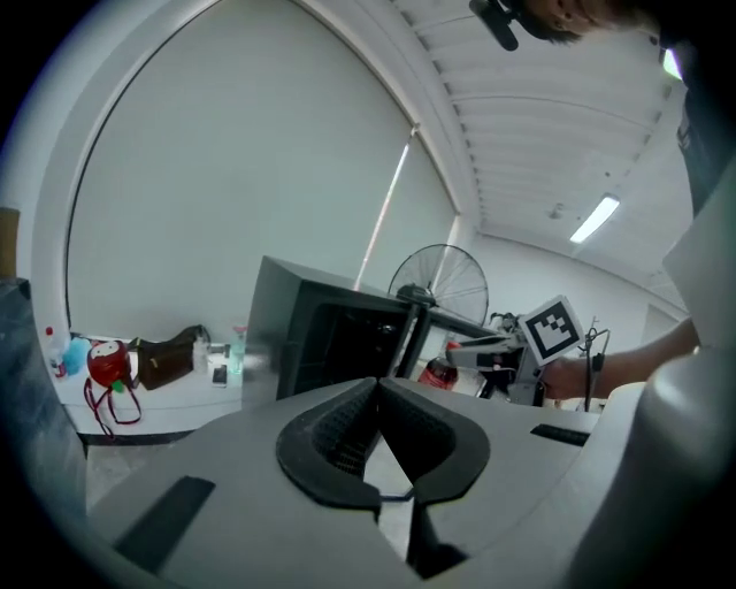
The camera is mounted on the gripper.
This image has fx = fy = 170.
I'd like to know how much farther point (415, 175) is than point (293, 351) from where the camera is. (Unit: inches)
48.2 in
Can you see a bottle? Answer yes or no.
yes
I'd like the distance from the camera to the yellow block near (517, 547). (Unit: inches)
yellow block not visible
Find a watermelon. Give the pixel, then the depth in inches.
watermelon not found
